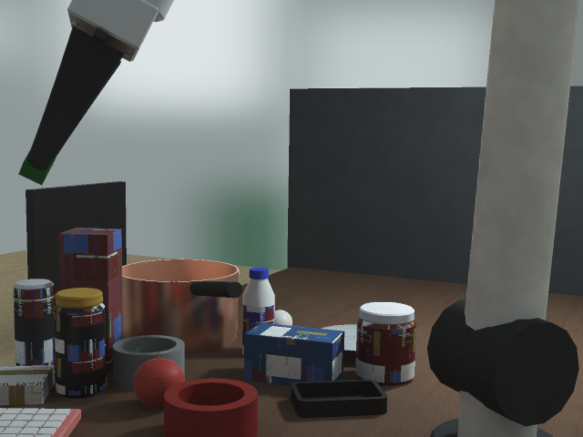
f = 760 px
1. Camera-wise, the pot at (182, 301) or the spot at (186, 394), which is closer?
the spot at (186, 394)
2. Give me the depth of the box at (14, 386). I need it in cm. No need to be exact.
94 cm
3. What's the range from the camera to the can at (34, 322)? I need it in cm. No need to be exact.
102 cm
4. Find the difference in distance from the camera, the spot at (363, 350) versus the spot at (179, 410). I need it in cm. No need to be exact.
23 cm
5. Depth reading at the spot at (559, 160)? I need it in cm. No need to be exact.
73 cm
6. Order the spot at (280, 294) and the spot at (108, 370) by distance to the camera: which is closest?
the spot at (108, 370)
